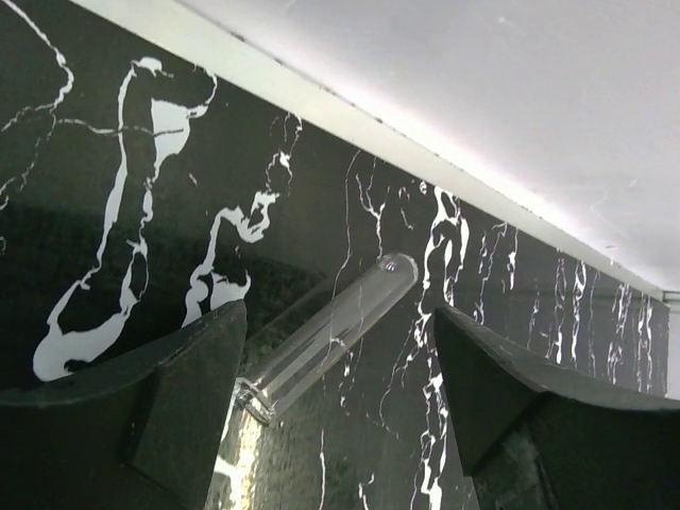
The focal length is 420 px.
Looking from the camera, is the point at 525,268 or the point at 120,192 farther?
the point at 525,268

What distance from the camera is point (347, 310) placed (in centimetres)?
18.8

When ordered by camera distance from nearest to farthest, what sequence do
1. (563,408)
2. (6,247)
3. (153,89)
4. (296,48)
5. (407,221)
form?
(563,408)
(6,247)
(153,89)
(296,48)
(407,221)

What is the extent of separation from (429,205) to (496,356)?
0.478ft

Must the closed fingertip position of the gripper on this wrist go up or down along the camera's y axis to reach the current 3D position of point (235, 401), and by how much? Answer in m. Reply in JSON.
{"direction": "down", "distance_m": 0.033}

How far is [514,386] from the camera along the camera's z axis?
8.1 centimetres

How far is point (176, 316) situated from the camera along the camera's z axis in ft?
0.457

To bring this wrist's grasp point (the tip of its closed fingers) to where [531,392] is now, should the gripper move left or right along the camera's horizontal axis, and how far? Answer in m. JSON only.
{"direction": "right", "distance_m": 0.036}

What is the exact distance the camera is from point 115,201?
12.7 centimetres

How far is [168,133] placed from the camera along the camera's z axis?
0.137 meters

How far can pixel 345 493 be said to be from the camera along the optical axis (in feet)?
0.621

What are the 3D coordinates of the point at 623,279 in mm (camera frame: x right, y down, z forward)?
(322, 24, 469)

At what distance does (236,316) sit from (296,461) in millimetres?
73

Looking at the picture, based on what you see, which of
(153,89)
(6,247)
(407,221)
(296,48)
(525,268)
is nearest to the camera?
(6,247)

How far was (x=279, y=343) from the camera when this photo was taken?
16.6 centimetres

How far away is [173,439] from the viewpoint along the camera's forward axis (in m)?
0.089

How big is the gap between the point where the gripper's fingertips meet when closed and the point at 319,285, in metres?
0.032

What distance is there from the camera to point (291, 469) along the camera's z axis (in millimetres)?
170

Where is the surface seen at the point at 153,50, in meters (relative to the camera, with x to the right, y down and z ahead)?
(-0.061, -0.068, 0.134)

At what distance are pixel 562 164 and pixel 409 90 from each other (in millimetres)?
113

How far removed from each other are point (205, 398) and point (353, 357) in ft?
0.303

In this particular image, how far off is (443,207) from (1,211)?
19.9cm

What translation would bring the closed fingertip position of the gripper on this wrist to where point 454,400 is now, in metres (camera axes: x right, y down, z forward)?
(0.035, 0.022, -0.028)

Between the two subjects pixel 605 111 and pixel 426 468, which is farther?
pixel 426 468

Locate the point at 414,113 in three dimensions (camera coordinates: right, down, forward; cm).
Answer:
(3.5, -7.0, 19.8)

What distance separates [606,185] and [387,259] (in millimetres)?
160
